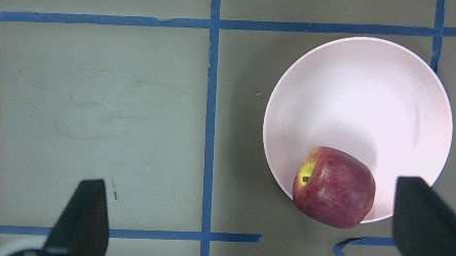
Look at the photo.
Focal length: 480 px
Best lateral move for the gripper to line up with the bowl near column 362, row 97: right.
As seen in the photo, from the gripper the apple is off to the right.
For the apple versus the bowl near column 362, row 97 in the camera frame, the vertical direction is down.
